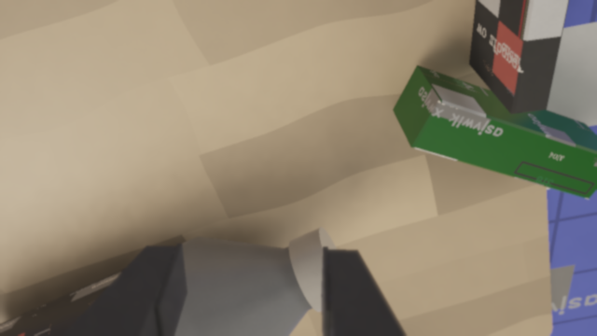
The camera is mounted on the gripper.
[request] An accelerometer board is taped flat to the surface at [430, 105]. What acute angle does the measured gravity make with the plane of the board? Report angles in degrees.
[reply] 1°
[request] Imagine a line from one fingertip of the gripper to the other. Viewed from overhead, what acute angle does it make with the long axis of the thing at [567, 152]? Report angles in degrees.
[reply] 21°
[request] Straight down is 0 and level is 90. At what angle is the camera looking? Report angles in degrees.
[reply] 36°
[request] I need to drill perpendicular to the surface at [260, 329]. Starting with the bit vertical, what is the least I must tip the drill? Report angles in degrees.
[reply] 31°
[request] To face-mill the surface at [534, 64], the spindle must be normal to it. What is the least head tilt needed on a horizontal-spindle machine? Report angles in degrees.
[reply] 90°
